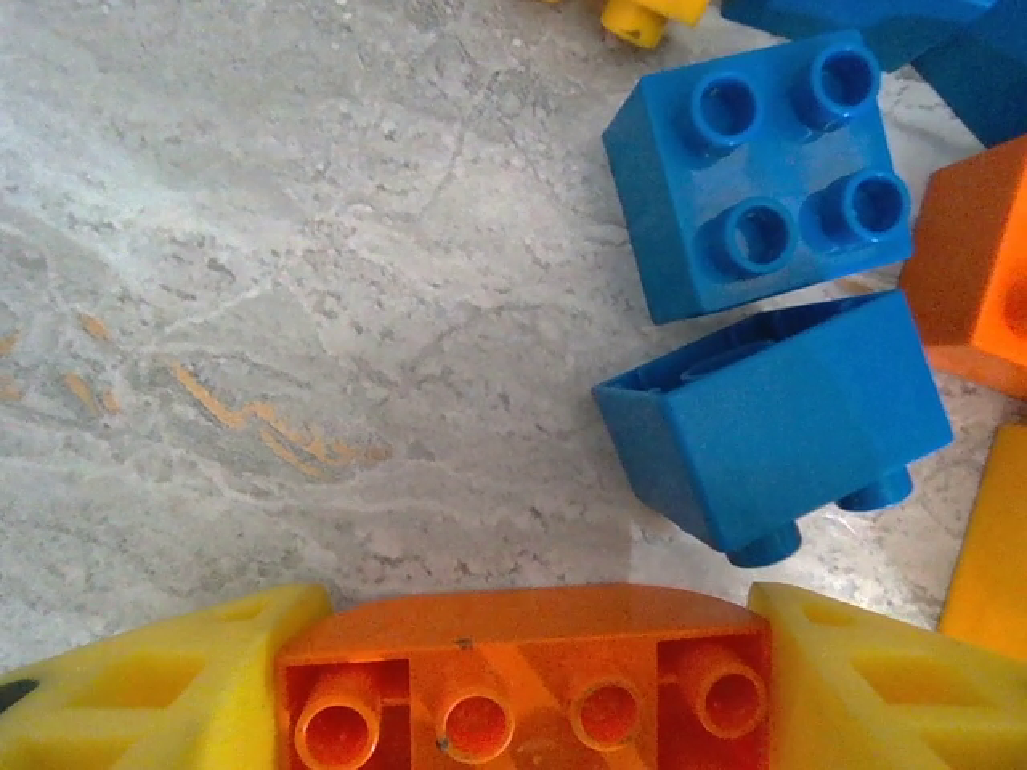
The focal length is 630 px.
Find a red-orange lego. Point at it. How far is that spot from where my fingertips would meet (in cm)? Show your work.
Where the fingertips would meet: pixel (530, 622), depth ≈ 9.3 cm
Red-orange lego: pixel (589, 677), depth ≈ 7.2 cm
Ahead = object depth - fingertip depth = 7.2 - 9.3 = -2.1 cm
Right of the fingertips ≈ 0.7 cm
Down from the fingertips ≈ -0.2 cm
Total distance = √(ahead² + right² + down²) = √((-2.1)² + 0.7² + (-0.2)²) = 2.2 cm
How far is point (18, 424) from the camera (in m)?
0.09
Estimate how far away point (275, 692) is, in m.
0.08
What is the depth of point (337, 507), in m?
0.09
